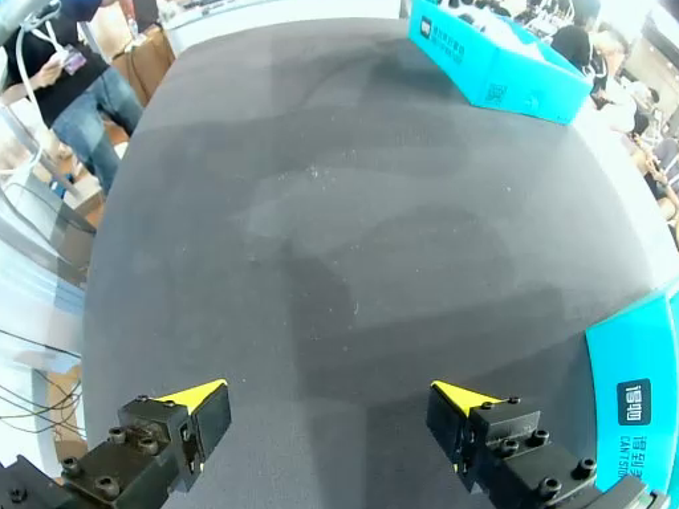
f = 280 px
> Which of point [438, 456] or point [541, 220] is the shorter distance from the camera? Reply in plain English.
Of the two, point [438, 456] and point [541, 220], the one nearest the camera is point [438, 456].
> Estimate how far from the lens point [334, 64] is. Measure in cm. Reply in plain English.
The photo places point [334, 64] at a depth of 47.6 cm.
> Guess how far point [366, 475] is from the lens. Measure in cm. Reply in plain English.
The camera is separated from point [366, 475] by 19.0 cm.
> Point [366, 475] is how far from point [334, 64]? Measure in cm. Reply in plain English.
From point [334, 64] to point [366, 475] it is 65.4 cm.
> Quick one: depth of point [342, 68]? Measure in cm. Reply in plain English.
The distance from the camera to point [342, 68] is 46.6 cm.
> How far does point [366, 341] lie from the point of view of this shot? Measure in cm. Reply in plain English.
Relative to the camera, point [366, 341] sits at a depth of 24.6 cm.
